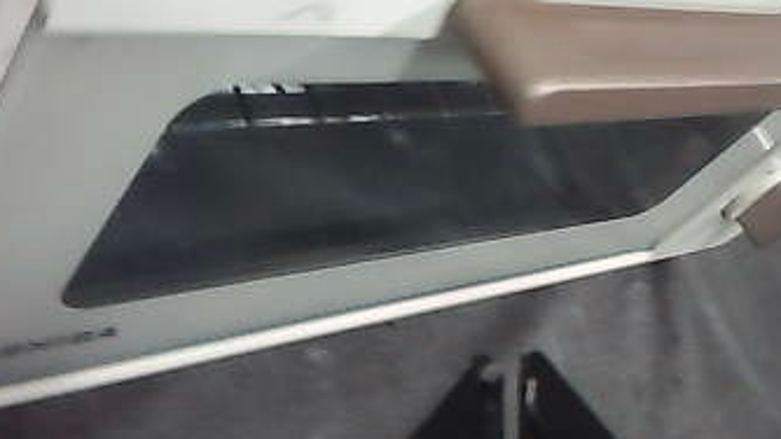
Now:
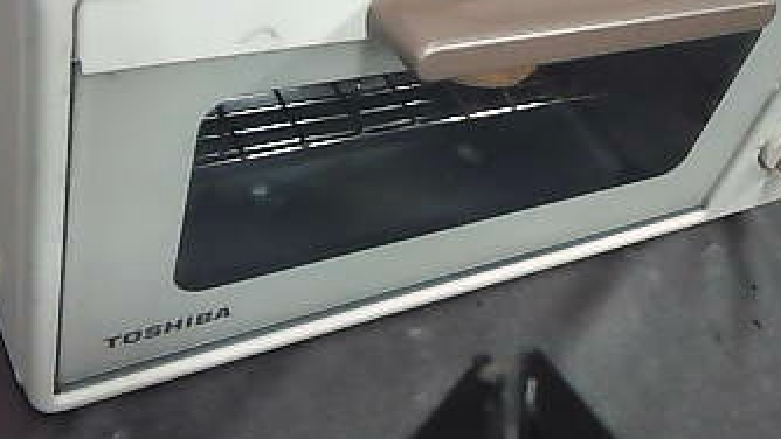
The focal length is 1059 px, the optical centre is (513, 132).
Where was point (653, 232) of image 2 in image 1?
[593, 269]
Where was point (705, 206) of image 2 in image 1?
[651, 248]
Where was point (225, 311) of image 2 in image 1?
[110, 332]
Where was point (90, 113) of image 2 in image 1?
[27, 83]
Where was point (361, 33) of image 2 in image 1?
[430, 32]
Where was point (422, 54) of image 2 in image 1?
[535, 88]
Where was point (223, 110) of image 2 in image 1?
[207, 97]
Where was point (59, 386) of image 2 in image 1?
out of view
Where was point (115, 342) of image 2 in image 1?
out of view
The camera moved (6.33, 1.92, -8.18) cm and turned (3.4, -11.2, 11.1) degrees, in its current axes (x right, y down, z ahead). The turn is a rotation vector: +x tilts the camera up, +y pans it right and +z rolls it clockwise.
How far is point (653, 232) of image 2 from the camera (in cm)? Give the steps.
In image 1: (593, 269)
Lens distortion: small
Corrected for the turn = (593, 269) rotated by (-3.4, 11.2, -11.1) degrees = (840, 300)
Parallax in x = 840 - 653 = 187 px
Pixels from centre = 840 - 513 = 327 px
Depth = (focal length · move right - pixels from centre · move ahead) / parallax = (1059 · 6.33 - 327 · (-8.18)) / 187 = (6703.47 - (-2674.86)) / 187 = 9378.33 / 187 = 50.2 cm
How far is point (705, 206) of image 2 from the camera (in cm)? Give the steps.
In image 1: (651, 248)
Lens distortion: small
Corrected for the turn = (651, 248) rotated by (-3.4, 11.2, -11.1) degrees = (898, 268)
Parallax in x = 898 - 705 = 193 px
Pixels from centre = 898 - 513 = 385 px
Depth = (focal length · move right - pixels from centre · move ahead) / parallax = (1059 · 6.33 - 385 · (-8.18)) / 193 = (6703.47 - (-3149.3)) / 193 = 9852.77 / 193 = 51.1 cm
